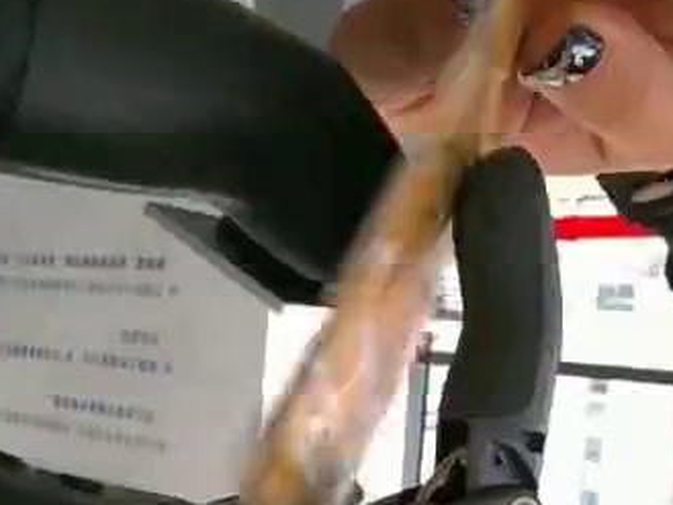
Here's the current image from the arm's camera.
Question: Report the depth value at the spot at column 307, row 1. In m, please. Answer in JSON.
Answer: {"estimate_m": 1.37}

Question: Straight-line distance, the spot at column 101, row 336 to the spot at column 626, row 405 in m? Answer in JSON.
Answer: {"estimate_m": 2.23}

Question: Straight-line distance, the spot at column 307, row 1 to the spot at column 181, row 326 in m? Answer in JSON.
Answer: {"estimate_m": 2.40}

Question: Less than 3 m between the lens and the spot at column 101, row 336? Answer in JSON.
Answer: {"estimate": false}

Question: Please tell me the depth of the spot at column 29, row 227 as seen from the camera. In m, please. Answer in JSON.
Answer: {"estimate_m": 4.23}

